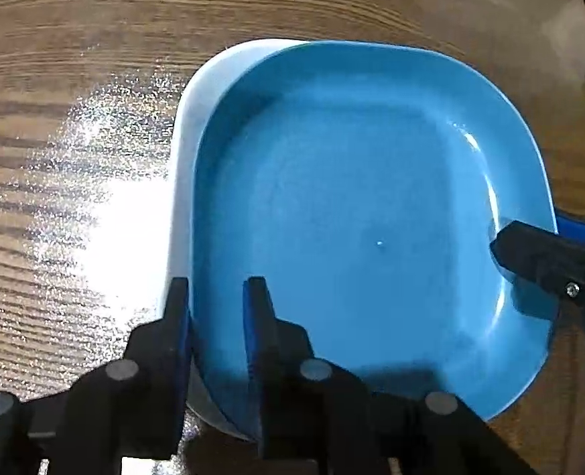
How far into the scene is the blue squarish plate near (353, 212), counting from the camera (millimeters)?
The depth is 141 mm.
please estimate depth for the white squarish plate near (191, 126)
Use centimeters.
Maybe 12.8 cm.
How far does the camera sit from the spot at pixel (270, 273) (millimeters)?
Maybe 130 mm.
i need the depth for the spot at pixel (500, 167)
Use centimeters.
The camera is 15.0 cm from the spot at pixel (500, 167).
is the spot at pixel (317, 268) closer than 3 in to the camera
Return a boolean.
false
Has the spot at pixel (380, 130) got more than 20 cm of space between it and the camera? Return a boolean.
false
